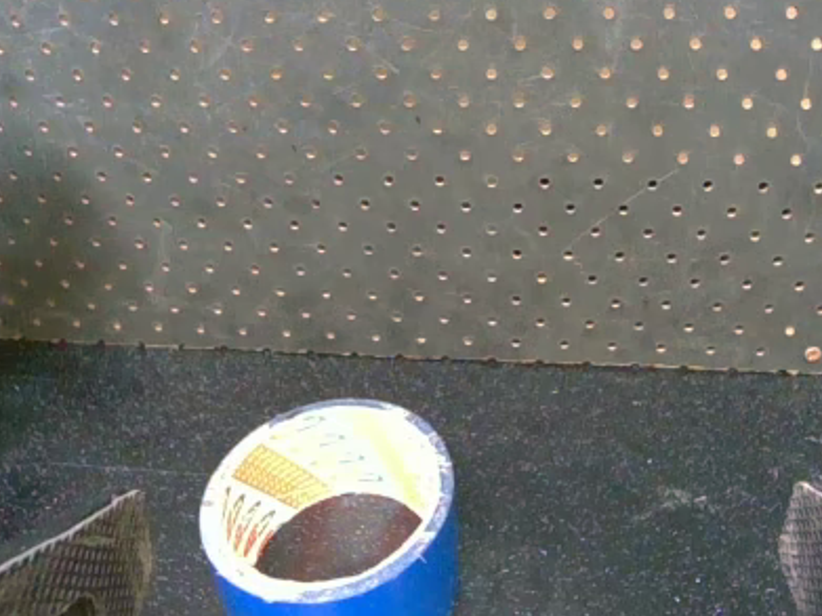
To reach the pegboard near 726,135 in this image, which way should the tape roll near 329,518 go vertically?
up

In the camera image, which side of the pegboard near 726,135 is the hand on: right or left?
left

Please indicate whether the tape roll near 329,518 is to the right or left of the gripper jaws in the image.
left

